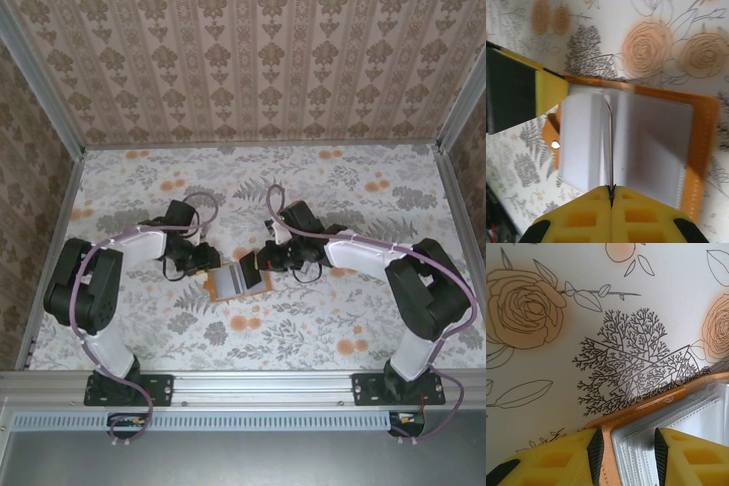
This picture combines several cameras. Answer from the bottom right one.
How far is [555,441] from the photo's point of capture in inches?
3.05

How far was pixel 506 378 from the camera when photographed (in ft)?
0.240

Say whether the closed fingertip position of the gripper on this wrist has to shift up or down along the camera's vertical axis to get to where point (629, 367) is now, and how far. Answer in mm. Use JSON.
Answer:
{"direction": "up", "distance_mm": 33}

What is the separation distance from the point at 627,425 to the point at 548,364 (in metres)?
0.048

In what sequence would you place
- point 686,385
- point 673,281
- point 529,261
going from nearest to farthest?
point 529,261 < point 673,281 < point 686,385

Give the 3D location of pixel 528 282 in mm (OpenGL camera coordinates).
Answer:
(-26, 27, -67)

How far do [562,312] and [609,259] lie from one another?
27 millimetres

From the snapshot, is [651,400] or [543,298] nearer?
[543,298]

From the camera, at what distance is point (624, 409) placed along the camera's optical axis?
9.8 cm

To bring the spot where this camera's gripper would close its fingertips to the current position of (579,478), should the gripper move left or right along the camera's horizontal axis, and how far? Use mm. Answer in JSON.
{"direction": "left", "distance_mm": 18}

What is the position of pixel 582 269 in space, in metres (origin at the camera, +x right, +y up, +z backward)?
(-0.009, 0.034, -0.072)

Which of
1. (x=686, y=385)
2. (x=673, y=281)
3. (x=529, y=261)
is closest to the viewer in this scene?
(x=529, y=261)

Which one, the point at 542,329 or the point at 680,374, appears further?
the point at 680,374

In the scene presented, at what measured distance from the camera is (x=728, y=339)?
0.373ft

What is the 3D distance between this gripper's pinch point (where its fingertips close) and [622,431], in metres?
0.004

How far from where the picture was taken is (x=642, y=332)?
0.089 m

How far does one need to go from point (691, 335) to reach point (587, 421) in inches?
2.71

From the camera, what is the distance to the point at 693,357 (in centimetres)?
10.7

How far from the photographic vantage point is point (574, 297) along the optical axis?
7.3 centimetres

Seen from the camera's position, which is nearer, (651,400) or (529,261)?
(529,261)

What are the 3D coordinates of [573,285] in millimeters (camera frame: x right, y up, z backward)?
(-12, 29, -72)

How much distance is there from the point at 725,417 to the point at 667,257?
0.098 metres

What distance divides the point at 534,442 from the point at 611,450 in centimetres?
3.6

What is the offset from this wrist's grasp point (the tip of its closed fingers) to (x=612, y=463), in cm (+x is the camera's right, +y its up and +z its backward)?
(-0.7, -1.6, -0.6)

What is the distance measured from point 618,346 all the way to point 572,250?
4.0cm

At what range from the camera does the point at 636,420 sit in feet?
0.323

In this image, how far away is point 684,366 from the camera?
0.106m
